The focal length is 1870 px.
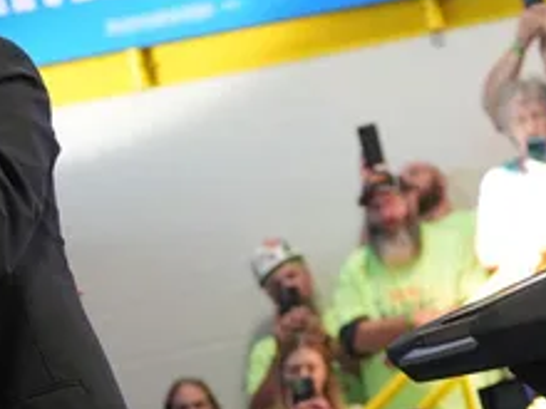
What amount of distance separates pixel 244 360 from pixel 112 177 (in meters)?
0.86

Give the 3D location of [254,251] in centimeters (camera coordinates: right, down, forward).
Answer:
(-7, 17, 686)

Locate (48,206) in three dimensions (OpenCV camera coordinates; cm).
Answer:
(-21, 0, 175)

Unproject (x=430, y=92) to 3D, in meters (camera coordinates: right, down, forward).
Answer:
(0.58, -0.41, 6.95)

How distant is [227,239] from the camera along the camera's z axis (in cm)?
691

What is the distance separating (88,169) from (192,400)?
99 cm

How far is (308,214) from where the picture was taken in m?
6.90

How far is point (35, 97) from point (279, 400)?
4.90 meters

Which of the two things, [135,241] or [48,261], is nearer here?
[48,261]

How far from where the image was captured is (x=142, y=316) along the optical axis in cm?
685

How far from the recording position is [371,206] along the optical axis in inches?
266

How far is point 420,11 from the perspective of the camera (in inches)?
282

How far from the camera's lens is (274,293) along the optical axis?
6.72 m

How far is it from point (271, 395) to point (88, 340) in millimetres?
4899

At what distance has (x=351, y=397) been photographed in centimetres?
662

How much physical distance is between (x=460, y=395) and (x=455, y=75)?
47.3 inches

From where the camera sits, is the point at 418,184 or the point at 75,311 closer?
the point at 75,311

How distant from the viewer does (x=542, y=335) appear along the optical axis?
4.35ft

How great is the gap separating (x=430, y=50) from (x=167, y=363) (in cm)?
152

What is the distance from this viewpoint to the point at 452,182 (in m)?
6.87
